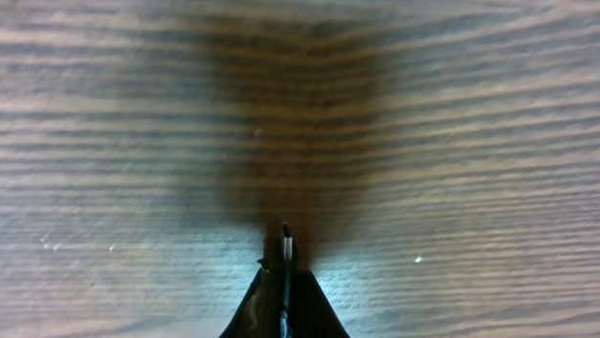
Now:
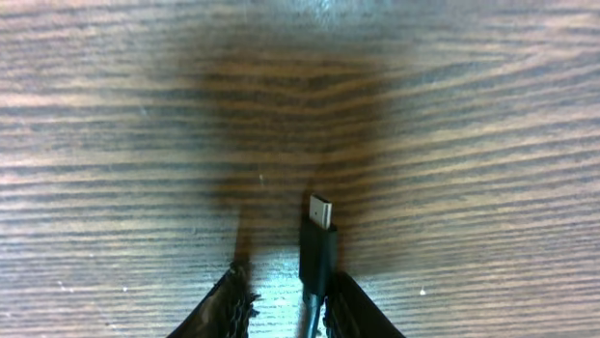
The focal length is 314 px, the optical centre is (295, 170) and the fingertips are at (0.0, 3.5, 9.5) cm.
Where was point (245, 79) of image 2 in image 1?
[244, 24]
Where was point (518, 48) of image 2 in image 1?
[536, 0]
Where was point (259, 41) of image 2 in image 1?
out of view
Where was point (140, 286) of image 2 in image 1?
[127, 245]
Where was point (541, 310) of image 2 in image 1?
[535, 280]
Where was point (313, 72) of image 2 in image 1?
[316, 18]
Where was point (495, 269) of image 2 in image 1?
[492, 238]
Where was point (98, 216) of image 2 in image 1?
[83, 170]
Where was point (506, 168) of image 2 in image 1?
[514, 132]
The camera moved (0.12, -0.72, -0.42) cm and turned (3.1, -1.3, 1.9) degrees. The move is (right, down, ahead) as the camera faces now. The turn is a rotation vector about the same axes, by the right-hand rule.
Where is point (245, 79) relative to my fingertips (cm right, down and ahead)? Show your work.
In image 1: (244, 24)
Lens distortion: small
Corrected for the turn = (244, 24) rotated by (-3.1, 1.3, -1.9) degrees = (248, 46)
Parallax in y = 46 − 79 = -33 px
Pixels from centre = 46 − 170 = -124 px
Depth = (focal length × move down − pixels from centre × move ahead) ÷ parallax = (314 × (-0.72) − (-124) × (-0.42)) ÷ (-33) = (-226.08 − 52.08) ÷ (-33) = -278.16 ÷ (-33) = 8.4 cm
Right of the camera = (x − centre x) × depth ÷ focal length = (245 − 295) × 8.4 ÷ 314 = -1.3 cm
Down from the camera = (y − centre y) × depth ÷ focal length = (79 − 170) × 8.4 ÷ 314 = -2.4 cm
From the fingertips = (right, down, depth) − fingertips = (-1.3, -2.4, 8.4) − (0.0, 3.5, 9.5) = (-1.3, -5.9, -1.1) cm
Between the fingers? no
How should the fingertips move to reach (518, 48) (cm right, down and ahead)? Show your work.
In image 1: (536, 0)
Lens distortion: small
Corrected for the turn = (536, 0) rotated by (-3.1, 1.3, -1.9) degrees = (535, 11)
Parallax in y = 11 − 48 = -37 px
Pixels from centre = 11 − 170 = -159 px
Depth = (focal length × move down − pixels from centre × move ahead) ÷ parallax = (314 × (-0.72) − (-159) × (-0.42)) ÷ (-37) = (-226.08 − 66.78) ÷ (-37) = -292.86 ÷ (-37) = 7.9 cm
Right of the camera = (x − centre x) × depth ÷ focal length = (518 − 295) × 7.9 ÷ 314 = 5.6 cm
Down from the camera = (y − centre y) × depth ÷ focal length = (48 − 170) × 7.9 ÷ 314 = -3.1 cm
From the fingertips = (right, down, depth) − fingertips = (5.6, -3.1, 7.9) − (0.0, 3.5, 9.5) = (5.6, -6.6, -1.6) cm
Between the fingers? no
